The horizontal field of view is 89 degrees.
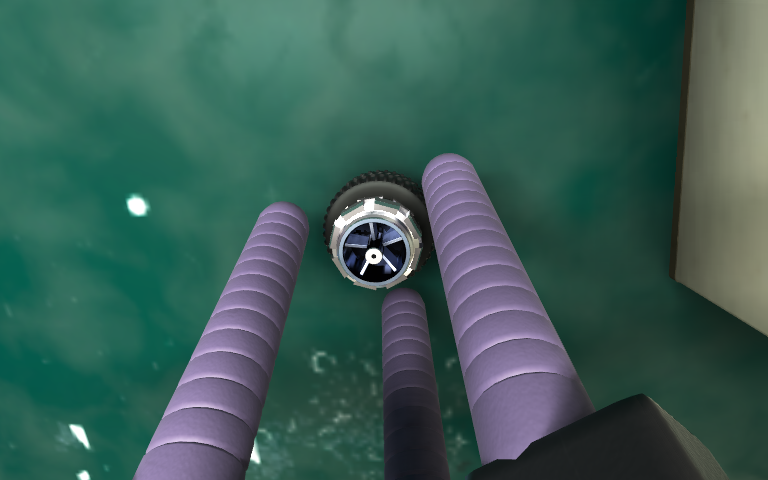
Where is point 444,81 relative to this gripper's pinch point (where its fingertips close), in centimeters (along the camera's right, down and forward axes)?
(2.4, -5.5, 0.3)

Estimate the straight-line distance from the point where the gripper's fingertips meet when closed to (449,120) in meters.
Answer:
0.050

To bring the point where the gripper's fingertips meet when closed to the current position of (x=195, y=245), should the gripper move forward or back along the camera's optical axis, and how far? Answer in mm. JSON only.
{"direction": "forward", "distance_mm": 29}

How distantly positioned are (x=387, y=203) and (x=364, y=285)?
29 millimetres

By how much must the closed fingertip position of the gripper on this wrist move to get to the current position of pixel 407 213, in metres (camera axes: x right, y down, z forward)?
(0.010, -0.005, -0.014)

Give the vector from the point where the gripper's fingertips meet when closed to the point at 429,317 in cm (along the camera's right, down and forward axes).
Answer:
(2.2, 3.8, 3.2)

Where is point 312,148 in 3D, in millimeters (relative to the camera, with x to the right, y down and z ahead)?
(-28, -36, 154)

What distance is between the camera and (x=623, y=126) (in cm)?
14.4

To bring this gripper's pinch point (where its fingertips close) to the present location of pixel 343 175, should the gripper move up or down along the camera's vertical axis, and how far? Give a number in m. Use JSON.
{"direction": "up", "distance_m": 0.022}

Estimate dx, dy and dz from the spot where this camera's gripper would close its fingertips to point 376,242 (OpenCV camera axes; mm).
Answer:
(0, 4, -18)

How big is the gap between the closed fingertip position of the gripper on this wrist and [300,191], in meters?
0.041

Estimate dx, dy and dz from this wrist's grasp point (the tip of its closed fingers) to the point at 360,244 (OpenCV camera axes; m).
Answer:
(-0.006, 0.005, -0.016)

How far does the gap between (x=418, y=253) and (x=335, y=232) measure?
0.028 metres

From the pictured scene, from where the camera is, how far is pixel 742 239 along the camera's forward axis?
0.396ft

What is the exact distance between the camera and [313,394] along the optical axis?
19.0 cm

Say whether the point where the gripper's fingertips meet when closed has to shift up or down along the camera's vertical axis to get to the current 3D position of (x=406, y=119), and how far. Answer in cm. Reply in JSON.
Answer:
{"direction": "up", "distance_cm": 4.2}

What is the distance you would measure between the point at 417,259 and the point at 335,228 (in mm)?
28

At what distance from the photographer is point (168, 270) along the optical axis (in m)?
0.175

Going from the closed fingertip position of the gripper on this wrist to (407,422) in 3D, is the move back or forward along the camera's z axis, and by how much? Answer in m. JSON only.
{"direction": "back", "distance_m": 0.036}

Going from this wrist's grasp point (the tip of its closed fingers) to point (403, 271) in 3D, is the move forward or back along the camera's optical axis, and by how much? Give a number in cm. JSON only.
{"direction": "back", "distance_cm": 1.8}
